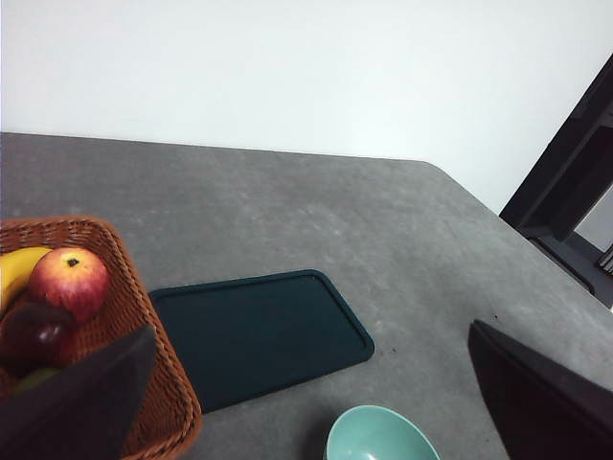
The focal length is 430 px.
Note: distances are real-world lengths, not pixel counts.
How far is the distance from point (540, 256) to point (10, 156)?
3.463ft

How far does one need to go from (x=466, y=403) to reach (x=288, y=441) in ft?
0.848

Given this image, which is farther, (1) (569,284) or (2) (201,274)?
(1) (569,284)

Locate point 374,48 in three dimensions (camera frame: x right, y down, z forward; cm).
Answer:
(12.6, -37.3, 89.5)

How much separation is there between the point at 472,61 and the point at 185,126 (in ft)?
2.302

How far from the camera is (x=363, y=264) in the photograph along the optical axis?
0.731 m

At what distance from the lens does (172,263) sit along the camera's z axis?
1.877 feet

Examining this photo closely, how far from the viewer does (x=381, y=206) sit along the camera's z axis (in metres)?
0.929

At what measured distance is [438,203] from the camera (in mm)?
1048

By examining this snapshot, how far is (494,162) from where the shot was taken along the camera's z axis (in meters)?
1.401

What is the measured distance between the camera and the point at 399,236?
85.5cm

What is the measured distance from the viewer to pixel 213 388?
448mm

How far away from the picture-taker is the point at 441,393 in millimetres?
567

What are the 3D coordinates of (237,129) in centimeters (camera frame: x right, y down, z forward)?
(-15.2, -20.0, 86.6)

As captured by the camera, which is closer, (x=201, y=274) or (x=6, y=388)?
(x=6, y=388)

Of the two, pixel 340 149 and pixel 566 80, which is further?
pixel 566 80

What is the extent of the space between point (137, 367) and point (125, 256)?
0.387 meters

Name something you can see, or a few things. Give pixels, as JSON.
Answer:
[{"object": "avocado", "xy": [34, 379]}]
